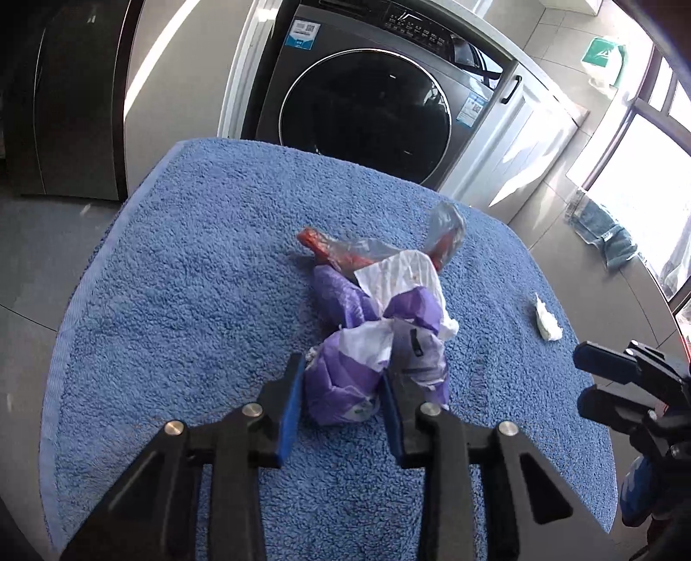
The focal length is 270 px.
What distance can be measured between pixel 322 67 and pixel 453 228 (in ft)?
1.95

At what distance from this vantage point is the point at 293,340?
14.6 centimetres

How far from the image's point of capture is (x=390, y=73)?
19.31 inches

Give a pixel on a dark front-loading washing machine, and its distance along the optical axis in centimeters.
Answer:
[367,91], 53.1 centimeters

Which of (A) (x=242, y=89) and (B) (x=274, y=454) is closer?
(B) (x=274, y=454)

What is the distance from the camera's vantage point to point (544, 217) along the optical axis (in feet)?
2.55

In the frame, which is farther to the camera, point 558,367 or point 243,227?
point 558,367

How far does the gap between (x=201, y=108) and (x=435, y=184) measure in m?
0.74

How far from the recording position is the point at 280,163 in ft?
0.87

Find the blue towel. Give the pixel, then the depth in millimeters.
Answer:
(173,281), 137 millimeters

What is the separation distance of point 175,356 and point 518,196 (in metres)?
1.16

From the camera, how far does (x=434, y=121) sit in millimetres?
594

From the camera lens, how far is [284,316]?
6.01 inches

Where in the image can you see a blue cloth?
(604, 229)

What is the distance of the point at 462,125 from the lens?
61.8cm

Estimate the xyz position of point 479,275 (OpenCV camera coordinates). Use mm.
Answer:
(152, -16, 265)

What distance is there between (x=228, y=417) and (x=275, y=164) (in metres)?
0.26

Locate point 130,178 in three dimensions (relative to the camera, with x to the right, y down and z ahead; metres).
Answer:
(-0.657, -0.352, 0.573)

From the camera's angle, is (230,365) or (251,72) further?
(251,72)

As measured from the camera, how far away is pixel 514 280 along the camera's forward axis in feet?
1.00
